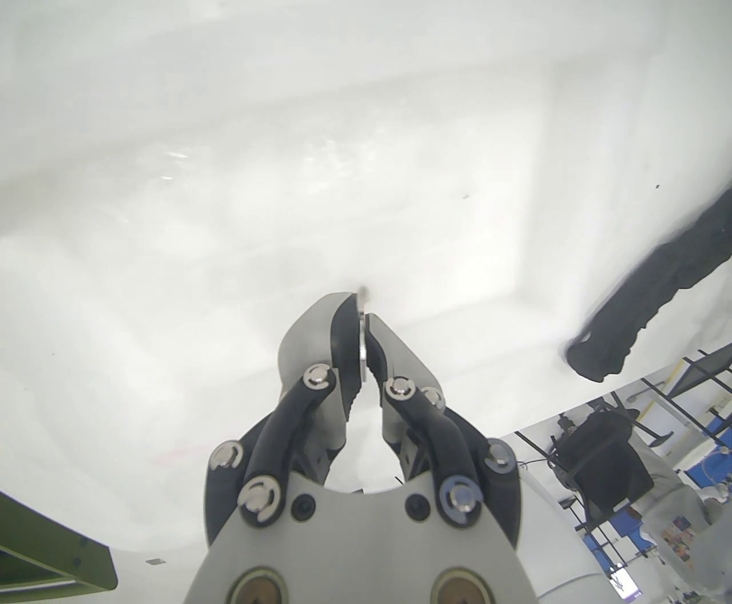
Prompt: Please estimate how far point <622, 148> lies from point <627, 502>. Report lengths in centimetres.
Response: 182.1 centimetres

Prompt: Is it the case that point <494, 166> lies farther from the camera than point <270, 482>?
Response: yes

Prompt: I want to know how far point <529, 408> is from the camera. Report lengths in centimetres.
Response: 31.4 centimetres

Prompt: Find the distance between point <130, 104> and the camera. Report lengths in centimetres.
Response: 9.4 centimetres

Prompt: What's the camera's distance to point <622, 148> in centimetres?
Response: 15.7 centimetres

